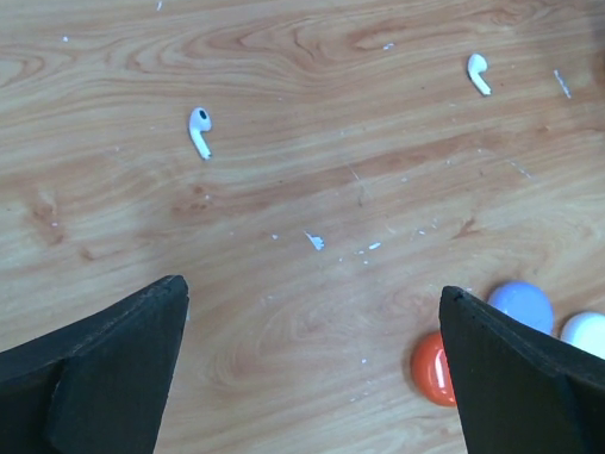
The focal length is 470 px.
### What's the depth of point (268, 425) in this frame?
29.3 centimetres

### From the camera, how far is point (388, 188)?
33.5 centimetres

### Figure out whether point (391, 200) or point (193, 433) is nearer the camera.
point (193, 433)

### Estimate the distance from the camera to point (195, 132).
30.6 centimetres

### what is distance of point (173, 69) to the camera
31.2 centimetres

### How far is it from point (268, 425) over to point (193, 433)?
4.6 centimetres

